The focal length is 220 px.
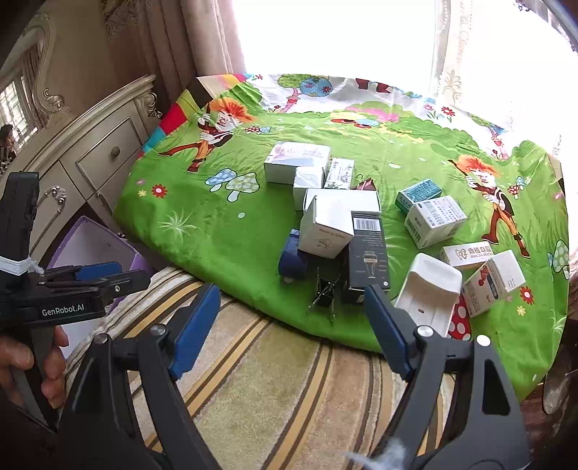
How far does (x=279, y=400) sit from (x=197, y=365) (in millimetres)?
71

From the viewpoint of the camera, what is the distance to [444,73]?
404 millimetres

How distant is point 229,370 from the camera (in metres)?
0.141

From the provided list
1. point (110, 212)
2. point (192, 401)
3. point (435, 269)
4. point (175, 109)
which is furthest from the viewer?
point (110, 212)

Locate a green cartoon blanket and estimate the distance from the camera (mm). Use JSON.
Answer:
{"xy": [224, 231], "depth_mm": 278}

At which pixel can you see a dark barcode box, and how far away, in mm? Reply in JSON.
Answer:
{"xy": [367, 253], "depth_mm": 195}

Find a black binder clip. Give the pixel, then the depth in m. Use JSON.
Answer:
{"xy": [325, 293], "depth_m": 0.198}

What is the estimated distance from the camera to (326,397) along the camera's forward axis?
0.411ft

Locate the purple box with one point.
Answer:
(94,246)

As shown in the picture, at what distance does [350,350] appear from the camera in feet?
0.571

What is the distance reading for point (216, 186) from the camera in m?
0.339

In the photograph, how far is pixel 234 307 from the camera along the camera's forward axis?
20.9 centimetres

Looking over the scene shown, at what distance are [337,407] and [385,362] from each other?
6.5cm

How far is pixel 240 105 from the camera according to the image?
1.711ft

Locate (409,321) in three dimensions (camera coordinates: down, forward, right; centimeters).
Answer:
(4.0, 7.7, 4.9)

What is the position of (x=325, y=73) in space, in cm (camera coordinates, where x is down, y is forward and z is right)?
(-47.2, 57.8, 10.3)

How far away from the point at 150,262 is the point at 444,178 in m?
0.500

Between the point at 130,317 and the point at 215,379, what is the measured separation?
0.106 m

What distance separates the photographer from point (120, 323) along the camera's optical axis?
152mm

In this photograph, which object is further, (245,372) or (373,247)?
(373,247)

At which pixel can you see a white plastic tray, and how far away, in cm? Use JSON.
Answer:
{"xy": [428, 293], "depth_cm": 18.5}

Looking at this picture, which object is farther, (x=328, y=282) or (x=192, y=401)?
(x=328, y=282)
